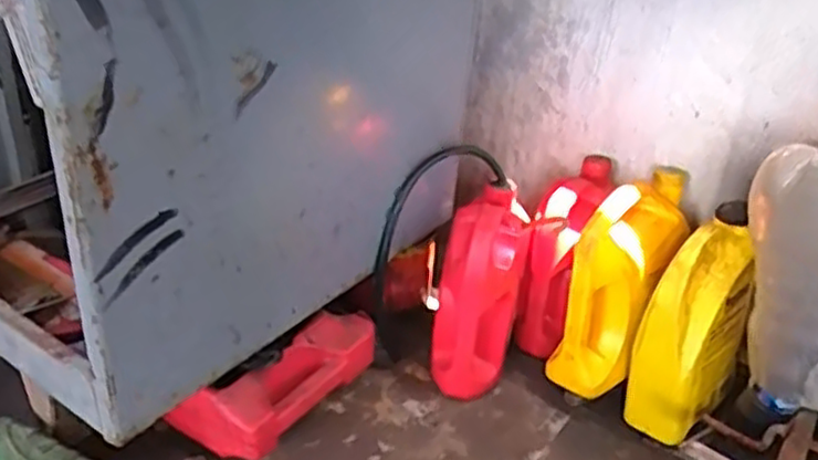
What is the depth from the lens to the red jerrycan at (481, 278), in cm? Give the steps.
Edges: (509, 181), (466, 399)
Physical span across the line of sight ≈ 33.6 cm
Apparent span = √((509 - 466)² + (399 - 181)²) = 222 px
Focal length ≈ 770 px
Depth = focal length × physical span / apparent span = 770 × 33.6 / 222 = 116.5 cm
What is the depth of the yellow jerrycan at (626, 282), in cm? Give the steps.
Edges: (668, 166), (567, 394)
Physical span across the line of sight ≈ 36.9 cm
Apparent span = √((668 - 567)² + (394 - 166)²) = 249 px
Depth = focal length × physical span / apparent span = 770 × 36.9 / 249 = 114.1 cm
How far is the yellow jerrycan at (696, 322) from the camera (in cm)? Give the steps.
Edges: (733, 200), (658, 442)
Physical span across the line of sight ≈ 36.6 cm
Apparent span = √((733 - 658)² + (442 - 200)²) = 253 px
Depth = focal length × physical span / apparent span = 770 × 36.6 / 253 = 111.4 cm
